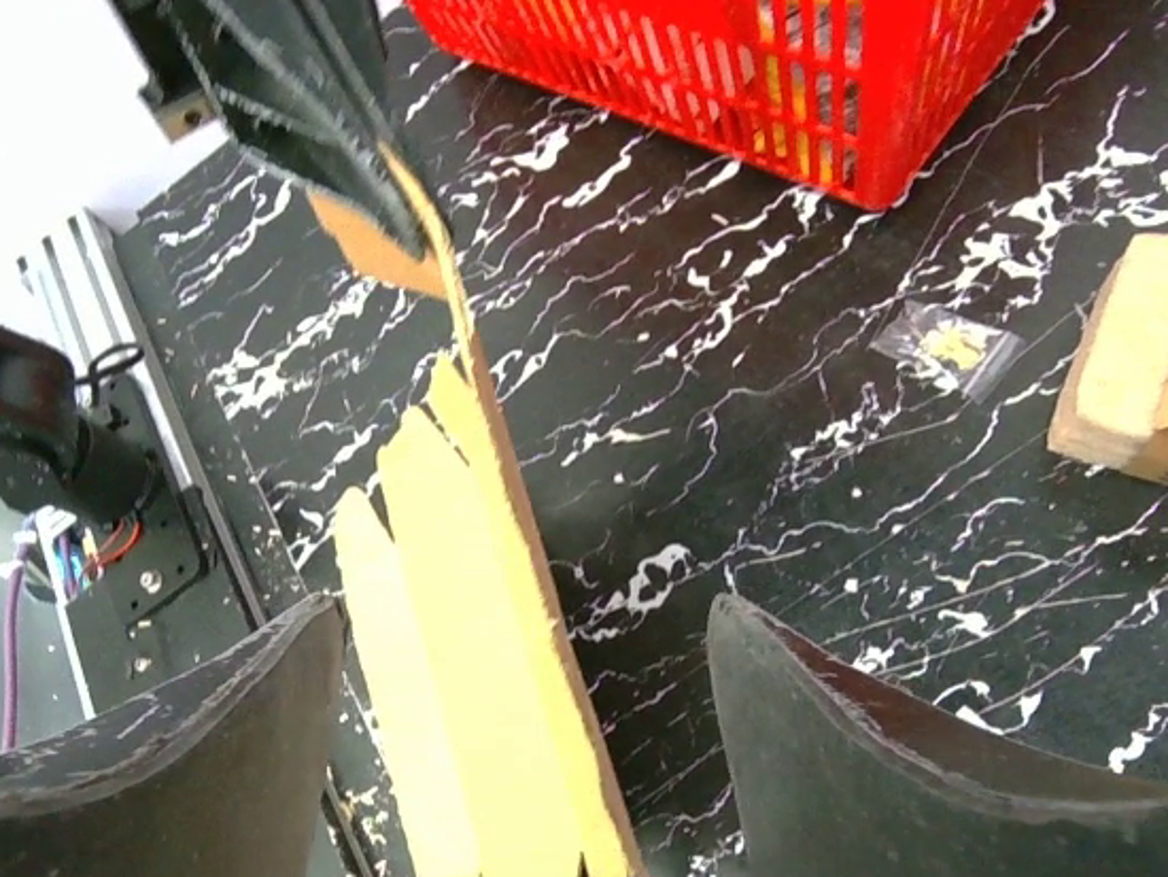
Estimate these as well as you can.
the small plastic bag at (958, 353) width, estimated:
0.037m
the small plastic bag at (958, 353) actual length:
0.061m
